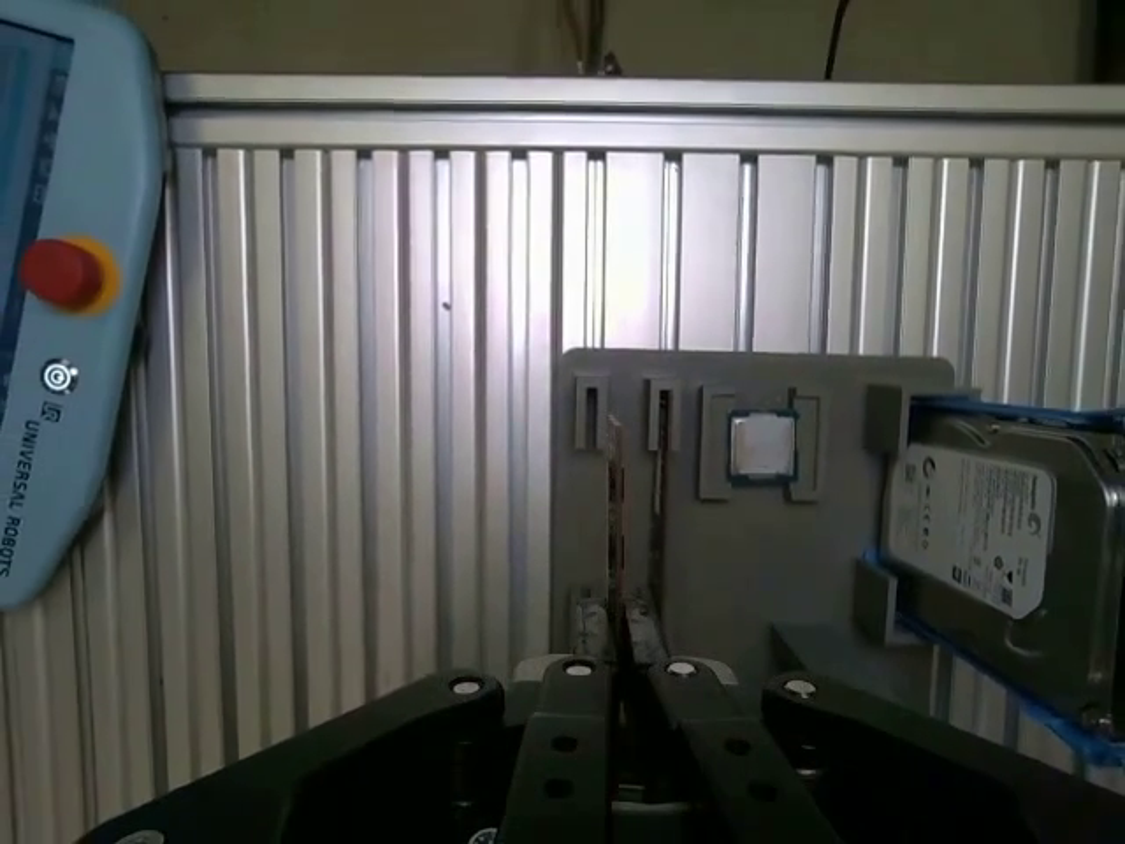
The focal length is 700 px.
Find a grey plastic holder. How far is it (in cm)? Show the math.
Location: (756, 554)
Opposite edges: (746, 665), (755, 354)
Size in the image = sqrt((755 - 746)^2 + (665 - 354)^2) = 311 px
Real size ≈ 16.5 cm
Depth = focal length * real size / size in the image = 700 * 16.5 / 311 = 37.1 cm
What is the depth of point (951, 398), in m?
0.31
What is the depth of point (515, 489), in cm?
37.0
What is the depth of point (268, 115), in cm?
34.9
